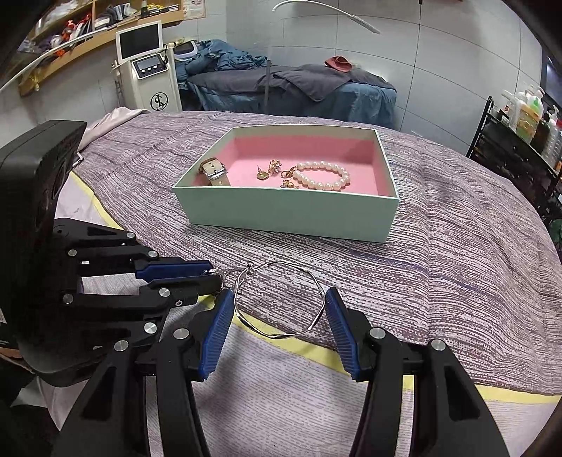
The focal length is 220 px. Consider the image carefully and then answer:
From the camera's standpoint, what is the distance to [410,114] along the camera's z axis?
3.128 ft

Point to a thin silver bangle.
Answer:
[281, 299]

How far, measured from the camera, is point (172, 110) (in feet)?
3.94

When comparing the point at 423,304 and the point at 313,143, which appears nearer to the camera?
the point at 423,304

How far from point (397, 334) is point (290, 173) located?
0.21 metres

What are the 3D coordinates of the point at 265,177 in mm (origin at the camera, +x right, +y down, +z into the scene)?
(-18, -73, 257)

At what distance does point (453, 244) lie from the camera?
6.34 inches

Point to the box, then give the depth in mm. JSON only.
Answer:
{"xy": [288, 211], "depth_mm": 173}

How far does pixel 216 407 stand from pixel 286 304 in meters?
0.09

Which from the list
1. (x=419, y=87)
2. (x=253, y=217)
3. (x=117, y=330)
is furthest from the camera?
(x=419, y=87)

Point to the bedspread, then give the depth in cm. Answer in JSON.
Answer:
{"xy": [457, 264], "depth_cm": 14.7}

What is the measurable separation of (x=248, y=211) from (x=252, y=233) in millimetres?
24

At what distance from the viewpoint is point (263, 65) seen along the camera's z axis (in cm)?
136.6

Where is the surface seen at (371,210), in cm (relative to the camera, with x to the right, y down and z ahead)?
(6.8, -2.0, 15.1)

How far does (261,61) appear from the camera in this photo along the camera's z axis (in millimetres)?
1367

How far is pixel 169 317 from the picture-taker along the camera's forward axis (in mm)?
143

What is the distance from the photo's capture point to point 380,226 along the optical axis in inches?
6.29

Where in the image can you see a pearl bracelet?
[325,176]

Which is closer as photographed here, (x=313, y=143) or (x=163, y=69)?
(x=313, y=143)

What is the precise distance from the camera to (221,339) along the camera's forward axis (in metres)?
0.09

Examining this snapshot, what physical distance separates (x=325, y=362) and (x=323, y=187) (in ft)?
0.57
